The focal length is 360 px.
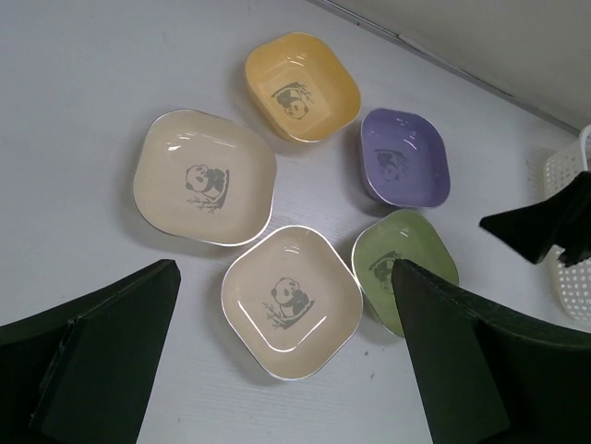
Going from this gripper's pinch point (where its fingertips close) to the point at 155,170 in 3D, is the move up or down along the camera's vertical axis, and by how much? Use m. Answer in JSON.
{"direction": "up", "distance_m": 0.076}

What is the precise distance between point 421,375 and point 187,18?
496mm

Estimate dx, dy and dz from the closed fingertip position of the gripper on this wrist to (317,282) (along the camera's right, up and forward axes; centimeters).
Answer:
(2.8, -4.9, 27.8)

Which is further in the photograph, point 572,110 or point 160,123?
point 572,110

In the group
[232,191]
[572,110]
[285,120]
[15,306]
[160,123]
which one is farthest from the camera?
[572,110]

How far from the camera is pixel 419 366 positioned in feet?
0.396

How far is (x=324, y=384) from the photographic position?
403mm

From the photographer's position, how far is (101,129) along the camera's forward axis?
38.2 centimetres

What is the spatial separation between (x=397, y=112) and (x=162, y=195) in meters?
0.339

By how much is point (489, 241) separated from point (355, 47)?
0.365 metres

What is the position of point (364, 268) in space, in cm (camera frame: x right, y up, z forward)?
(8.4, -5.2, 45.8)

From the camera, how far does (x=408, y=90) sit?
57.4cm

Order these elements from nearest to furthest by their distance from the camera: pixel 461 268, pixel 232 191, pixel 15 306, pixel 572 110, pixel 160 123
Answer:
pixel 15 306, pixel 160 123, pixel 232 191, pixel 461 268, pixel 572 110

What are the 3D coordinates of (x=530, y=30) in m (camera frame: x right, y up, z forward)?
(0.372, 0.315, 0.572)

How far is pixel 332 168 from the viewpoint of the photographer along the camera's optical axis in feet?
1.576

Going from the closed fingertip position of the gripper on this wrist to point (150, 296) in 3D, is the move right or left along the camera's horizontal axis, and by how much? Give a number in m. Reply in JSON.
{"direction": "left", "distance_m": 0.044}

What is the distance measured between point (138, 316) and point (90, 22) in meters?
0.434

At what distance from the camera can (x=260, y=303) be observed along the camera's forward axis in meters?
0.397

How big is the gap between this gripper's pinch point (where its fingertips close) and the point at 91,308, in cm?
7.4

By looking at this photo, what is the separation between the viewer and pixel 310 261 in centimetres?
42.7

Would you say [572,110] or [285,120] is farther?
[572,110]

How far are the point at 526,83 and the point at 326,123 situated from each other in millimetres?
456

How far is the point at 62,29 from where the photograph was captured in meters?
0.393

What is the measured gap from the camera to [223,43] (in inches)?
18.34

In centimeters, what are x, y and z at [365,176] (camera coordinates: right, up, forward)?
(8.8, 6.7, 47.3)

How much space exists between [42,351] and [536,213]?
41.8 centimetres

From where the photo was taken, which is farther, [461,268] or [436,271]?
[461,268]
